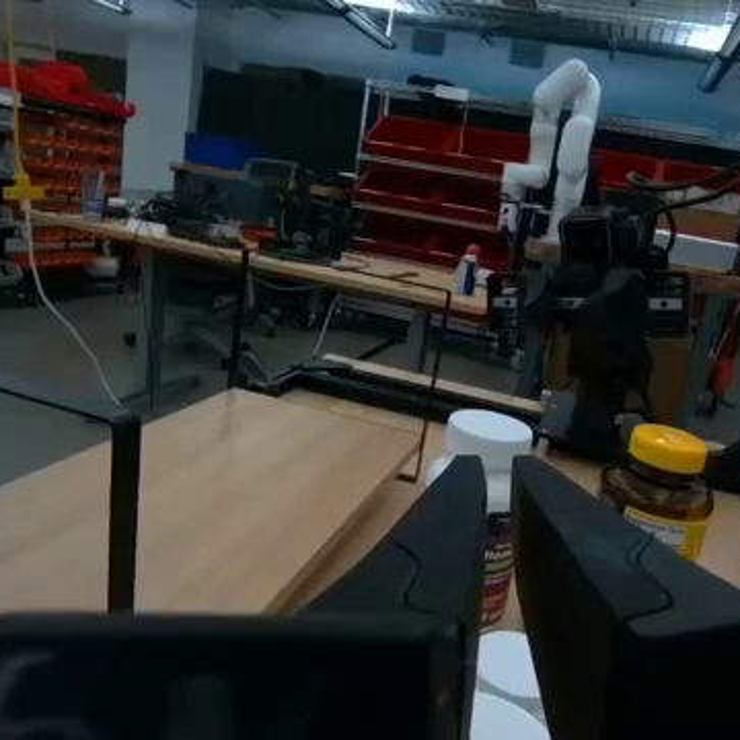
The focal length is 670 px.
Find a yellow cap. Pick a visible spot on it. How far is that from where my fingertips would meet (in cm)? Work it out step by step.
Where the fingertips would meet: at (508, 493), depth ≈ 11.0 cm
Yellow cap: at (669, 449), depth ≈ 41.0 cm
Ahead = object depth - fingertip depth = 41.0 - 11.0 = 30.0 cm
Right of the fingertips ≈ 12.7 cm
Down from the fingertips ≈ 2.5 cm
Straight-line distance = sqrt(ahead^2 + right^2 + down^2) = sqrt(30.0^2 + 12.7^2 + 2.5^2) = 32.7 cm
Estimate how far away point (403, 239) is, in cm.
367.0
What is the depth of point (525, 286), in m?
0.60
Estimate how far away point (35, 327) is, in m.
3.63
